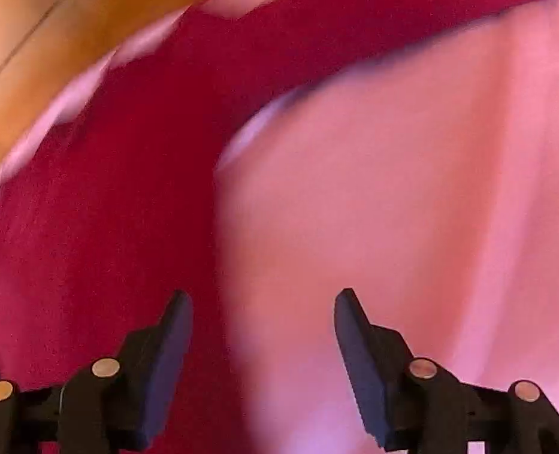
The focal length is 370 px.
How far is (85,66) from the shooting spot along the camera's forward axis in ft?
1.824

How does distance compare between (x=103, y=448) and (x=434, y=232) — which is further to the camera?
(x=434, y=232)

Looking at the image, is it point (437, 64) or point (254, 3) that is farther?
point (254, 3)

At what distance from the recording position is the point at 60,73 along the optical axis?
1.815ft

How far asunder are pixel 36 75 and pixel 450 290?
734 millimetres

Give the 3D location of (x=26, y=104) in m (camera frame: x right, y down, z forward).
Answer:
(-0.510, -0.244, 0.588)

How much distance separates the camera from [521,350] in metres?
0.112

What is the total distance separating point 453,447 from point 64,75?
0.736 metres

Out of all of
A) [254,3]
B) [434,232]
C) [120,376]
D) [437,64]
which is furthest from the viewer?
[254,3]

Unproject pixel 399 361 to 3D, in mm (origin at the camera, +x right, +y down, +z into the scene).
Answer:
(28, 31, 78)

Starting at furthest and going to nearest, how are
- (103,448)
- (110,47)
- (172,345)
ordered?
(110,47) > (172,345) > (103,448)

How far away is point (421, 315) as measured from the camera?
13.8 cm

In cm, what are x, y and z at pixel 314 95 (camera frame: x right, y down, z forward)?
(2.3, -8.4, 22.6)

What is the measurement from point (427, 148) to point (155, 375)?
155mm

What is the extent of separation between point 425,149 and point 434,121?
0.061 ft

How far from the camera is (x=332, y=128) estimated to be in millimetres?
204

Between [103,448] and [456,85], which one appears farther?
[456,85]

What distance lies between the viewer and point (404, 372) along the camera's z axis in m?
0.074

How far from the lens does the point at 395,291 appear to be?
14.8cm

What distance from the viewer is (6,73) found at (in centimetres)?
51.9

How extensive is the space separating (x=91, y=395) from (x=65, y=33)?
0.648m

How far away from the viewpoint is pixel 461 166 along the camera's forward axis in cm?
15.7

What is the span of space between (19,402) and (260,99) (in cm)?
23.5
